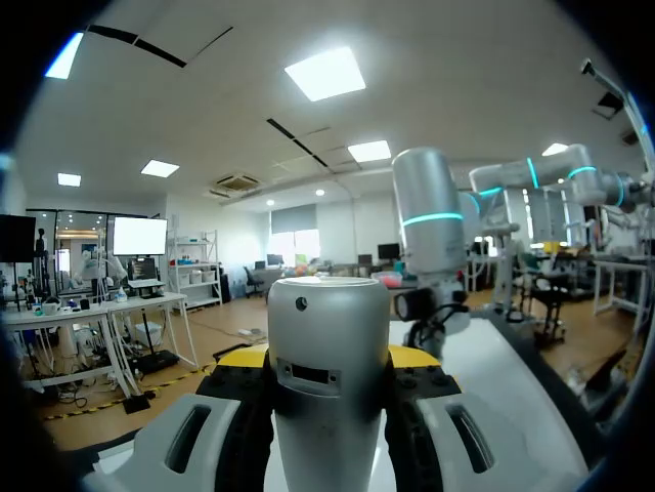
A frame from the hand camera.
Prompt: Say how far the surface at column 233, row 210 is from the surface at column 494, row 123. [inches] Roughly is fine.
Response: 242

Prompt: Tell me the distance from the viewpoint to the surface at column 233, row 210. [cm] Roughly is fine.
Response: 553

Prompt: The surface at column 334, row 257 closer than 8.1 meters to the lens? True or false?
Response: true

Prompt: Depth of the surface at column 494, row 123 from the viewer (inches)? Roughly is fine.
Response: 76

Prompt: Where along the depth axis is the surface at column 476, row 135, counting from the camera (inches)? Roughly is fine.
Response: 92

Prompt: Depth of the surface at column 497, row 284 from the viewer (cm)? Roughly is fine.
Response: 171

